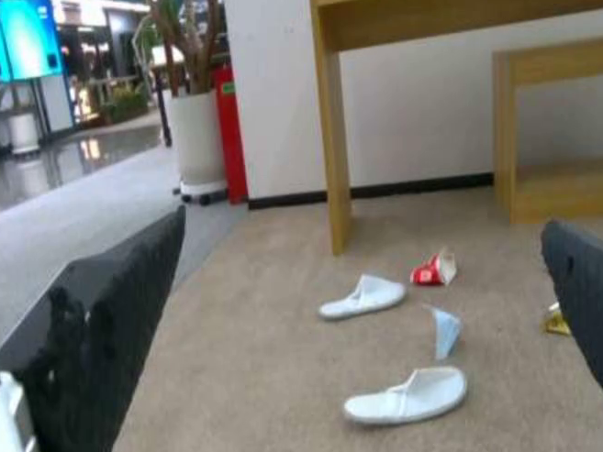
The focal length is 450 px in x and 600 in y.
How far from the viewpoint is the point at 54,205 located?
3.290 metres

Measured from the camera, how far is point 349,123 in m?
2.127

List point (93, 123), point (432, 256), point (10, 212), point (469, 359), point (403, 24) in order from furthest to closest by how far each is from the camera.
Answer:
1. point (93, 123)
2. point (10, 212)
3. point (403, 24)
4. point (432, 256)
5. point (469, 359)

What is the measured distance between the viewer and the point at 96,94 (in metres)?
6.995

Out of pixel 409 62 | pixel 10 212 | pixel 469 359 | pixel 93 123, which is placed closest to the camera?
pixel 469 359

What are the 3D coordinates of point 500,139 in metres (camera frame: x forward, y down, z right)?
(1.750, -0.261, 0.808)

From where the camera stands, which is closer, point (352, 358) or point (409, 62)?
point (352, 358)

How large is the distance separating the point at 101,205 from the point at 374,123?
75.46 inches

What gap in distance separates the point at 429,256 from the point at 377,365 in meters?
0.539

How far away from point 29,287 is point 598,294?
217.7 centimetres

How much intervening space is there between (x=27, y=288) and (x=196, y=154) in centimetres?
95.8

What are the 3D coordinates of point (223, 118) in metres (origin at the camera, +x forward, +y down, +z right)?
(2.412, -0.426, -0.401)

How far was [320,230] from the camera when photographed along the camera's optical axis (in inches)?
73.41

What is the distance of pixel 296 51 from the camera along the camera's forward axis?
6.970ft

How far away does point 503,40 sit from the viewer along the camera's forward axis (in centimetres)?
188.5

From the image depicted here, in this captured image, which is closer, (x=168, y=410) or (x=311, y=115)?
(x=168, y=410)

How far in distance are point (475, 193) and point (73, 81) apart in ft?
21.436

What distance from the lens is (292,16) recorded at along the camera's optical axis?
82.71 inches

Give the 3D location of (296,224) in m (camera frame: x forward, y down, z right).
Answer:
(1.993, -0.006, -0.011)

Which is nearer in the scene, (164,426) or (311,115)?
(164,426)

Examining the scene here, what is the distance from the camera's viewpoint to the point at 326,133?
152.8 centimetres

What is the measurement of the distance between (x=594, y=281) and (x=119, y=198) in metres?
3.286

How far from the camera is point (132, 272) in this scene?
4.11 inches
